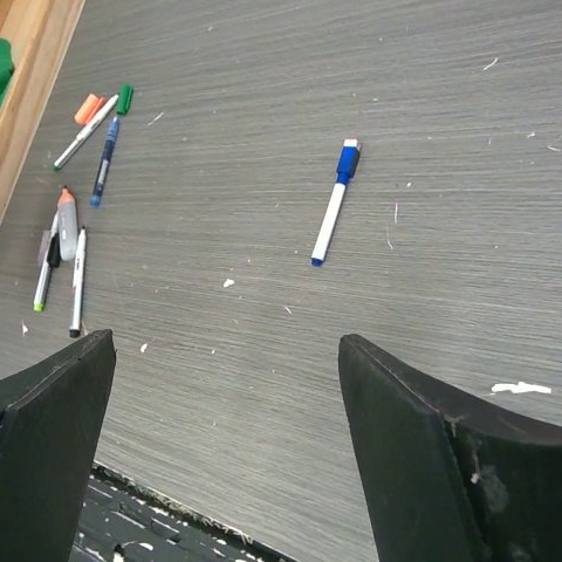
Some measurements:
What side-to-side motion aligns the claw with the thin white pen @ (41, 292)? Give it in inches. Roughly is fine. Left 9 in
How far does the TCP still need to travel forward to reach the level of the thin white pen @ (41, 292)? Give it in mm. 257 mm
